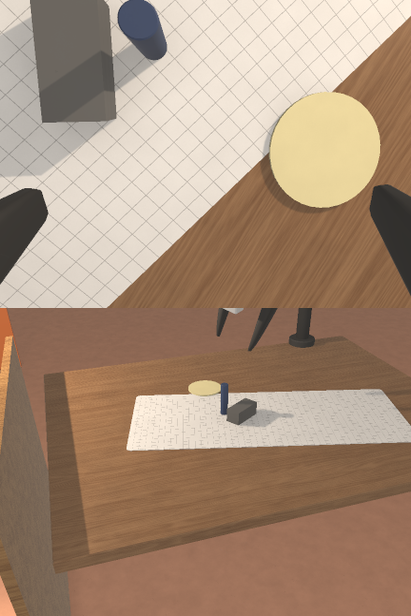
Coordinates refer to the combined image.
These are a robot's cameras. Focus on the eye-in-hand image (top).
(1) Determine the left-right offset of the block at [73, 55] from the fingertips. Give it in millimeters. A rough figure will do. Spell it out.
Solution: left ninety-two millimetres
(2) Please find the distance between the coaster at [324, 149] and the gripper's fingertips. Give it in millimeters. A rough figure will do. Spell it out.
Solution: one hundred ninety-two millimetres
(3) Teleop question: on the wrist feed, do I drive up or down to aim at the block at [73, 55]?
Solution: up
(4) What's the approach distance from the fingertips to the cylinder at [142, 28]? Give it in millimeters. A rough figure will do. Spell it out.
Solution: ninety millimetres
(5) What's the forward offset of the block at [73, 55] from the fingertips along the tool axis? Give it in millimeters. A rough figure will do. Spell it out.
Solution: one hundred twenty-seven millimetres
